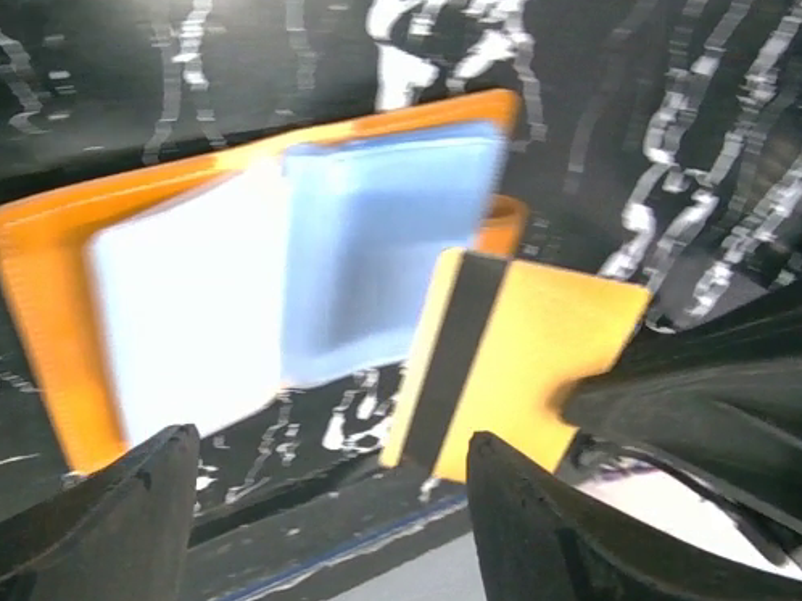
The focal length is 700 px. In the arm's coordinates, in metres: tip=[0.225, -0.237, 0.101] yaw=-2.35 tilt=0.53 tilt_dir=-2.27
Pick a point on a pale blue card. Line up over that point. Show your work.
Pale blue card: at (385, 237)
Spot straight below the gripper: (204, 263)
Offset right in the picture ≈ 0.059 m
Offset up in the picture ≈ -0.014 m, after correcting for the viewing angle (in raw pixels, the point is above the landing spot)
Picture right, in the arm's axes = (cos(yaw), sin(yaw)) = (cos(-2.35), sin(-2.35)) = (-0.703, -0.711)
Picture up, in the arm's axes = (-sin(yaw), cos(yaw)) = (0.711, -0.703)
Move = offset right × picture right + offset up × picture up = 0.059 × (-0.703, -0.711) + (-0.014) × (0.711, -0.703) = (-0.051, -0.032) m
Goal = tip + move = (0.225, -0.237) + (-0.051, -0.032) = (0.174, -0.269) m
Length of the move = √((-0.051)² + (-0.032)²) = 0.060 m
Lined up to begin with (within 0.02 m)? 0.060 ≥ 0.02, so no
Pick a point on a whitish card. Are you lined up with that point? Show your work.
Whitish card: at (186, 308)
Spot straight below the gripper: (204, 263)
Offset right in the picture ≈ -0.007 m
Offset up in the picture ≈ -0.011 m
Picture right, in the arm's axes = (cos(yaw), sin(yaw)) = (cos(-2.35), sin(-2.35)) = (-0.703, -0.711)
Picture up, in the arm's axes = (-sin(yaw), cos(yaw)) = (0.711, -0.703)
Move = offset right × picture right + offset up × picture up = -0.007 × (-0.703, -0.711) + (-0.011) × (0.711, -0.703) = (-0.003, 0.013) m
Goal = tip + move = (0.225, -0.237) + (-0.003, 0.013) = (0.222, -0.224) m
Length of the move = √((-0.003)² + 0.013²) = 0.013 m
Lined up (within 0.02 m)? 0.013 < 0.02, so yes
